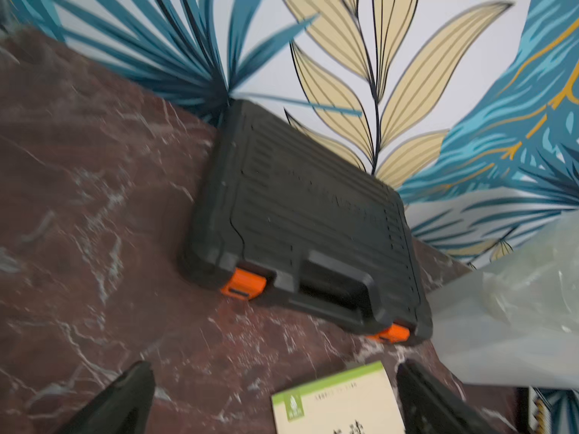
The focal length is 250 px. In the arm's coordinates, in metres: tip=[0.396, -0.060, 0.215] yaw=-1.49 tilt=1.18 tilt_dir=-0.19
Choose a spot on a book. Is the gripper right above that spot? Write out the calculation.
Book: pixel (337, 415)
Going straight down, the gripper lands at: (157, 402)
Error right in the image: about 0.204 m
Error up in the image: about -0.008 m
Image right, in the arm's axes = (cos(yaw), sin(yaw)) = (cos(-1.49), sin(-1.49)) = (0.081, -0.997)
Image up, in the arm's axes = (-sin(yaw), cos(yaw)) = (0.997, 0.081)
Move = error right * image right + error up * image up = 0.204 * (0.081, -0.997) + (-0.008) * (0.997, 0.081) = (0.009, -0.204) m
Goal = tip + move = (0.396, -0.060) + (0.009, -0.204) = (0.405, -0.264) m
Length of the move = sqrt(0.009^2 + (-0.204)^2) = 0.204 m
Lined up (within 0.02 m)? 0.204 >= 0.02, so no
